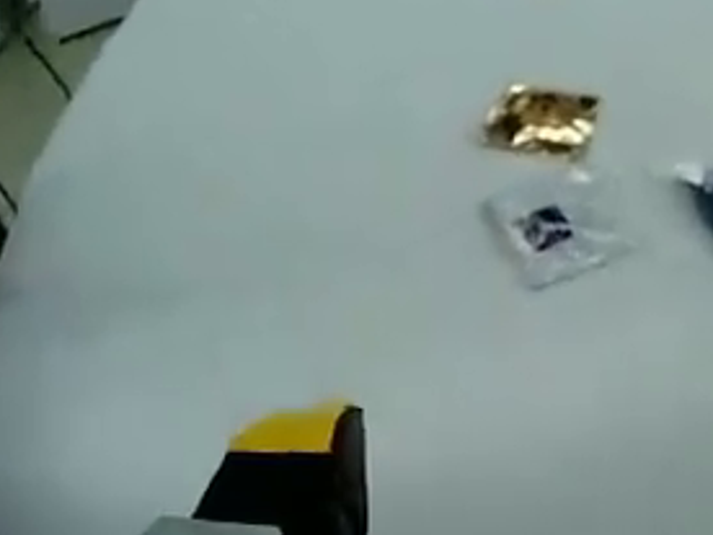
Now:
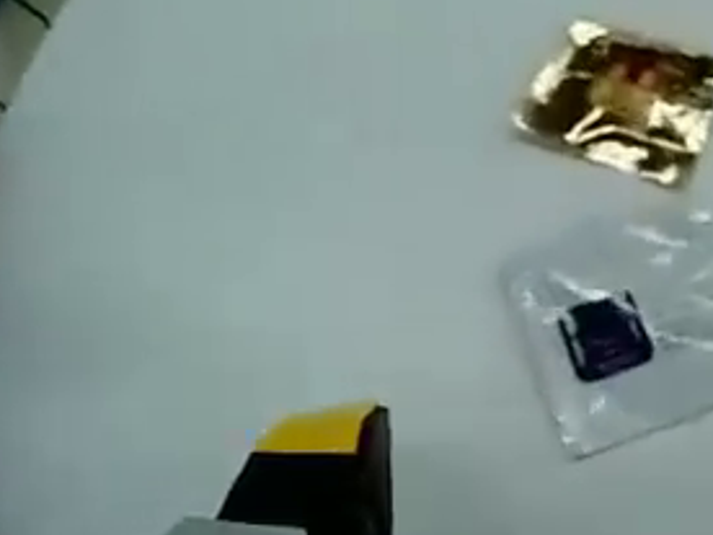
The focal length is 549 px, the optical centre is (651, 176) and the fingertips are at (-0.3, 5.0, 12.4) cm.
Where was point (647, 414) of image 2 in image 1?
[580, 261]
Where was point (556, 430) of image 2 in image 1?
[524, 275]
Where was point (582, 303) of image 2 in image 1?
[537, 209]
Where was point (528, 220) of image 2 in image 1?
[493, 181]
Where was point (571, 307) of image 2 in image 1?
[530, 212]
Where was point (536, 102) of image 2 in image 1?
[489, 125]
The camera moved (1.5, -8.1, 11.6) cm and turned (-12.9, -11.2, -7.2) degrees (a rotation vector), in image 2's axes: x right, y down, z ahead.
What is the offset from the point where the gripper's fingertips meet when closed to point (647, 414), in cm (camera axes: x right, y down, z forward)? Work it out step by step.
In image 1: (580, 261)
Lens distortion: large, but it mostly cancels out here
Corrected for the turn = (580, 261) rotated by (12.9, 11.2, 7.2) degrees = (686, 134)
Parallax in y = 134 - 414 = -280 px
Pixels from centre = 134 - 176 = -42 px
Depth = (focal length × move down - pixels from centre × move ahead) / parallax = (549 × (-8.1) - (-42) × 11.6) / (-280) = (-4446.9 - (-487.2)) / (-280) = -3959.7 / (-280) = 14.1 cm
Right of the camera ≈ -0.1 cm
Down from the camera ≈ 6.6 cm
Offset = (right, down, depth) - fingertips = (-0.1, 6.6, 14.1) - (-0.3, 5.0, 12.4) = (0.2, 1.6, 1.7) cm
Between the fingers? no
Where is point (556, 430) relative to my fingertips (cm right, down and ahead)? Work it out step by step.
In image 1: (524, 275)
Lens distortion: large, but it mostly cancels out here
Corrected for the turn = (524, 275) rotated by (12.9, 11.2, 7.2) degrees = (631, 140)
Parallax in y = 140 - 430 = -290 px
Pixels from centre = 140 - 176 = -36 px
Depth = (focal length × move down - pixels from centre × move ahead) / parallax = (549 × (-8.1) - (-36) × 11.6) / (-290) = (-4446.9 - (-417.6)) / (-290) = -4029.3 / (-290) = 13.9 cm
Right of the camera ≈ -2.6 cm
Down from the camera ≈ 7.0 cm
Offset = (right, down, depth) - fingertips = (-2.6, 7.0, 13.9) - (-0.3, 5.0, 12.4) = (-2.3, 2.0, 1.5) cm
Between the fingers? no
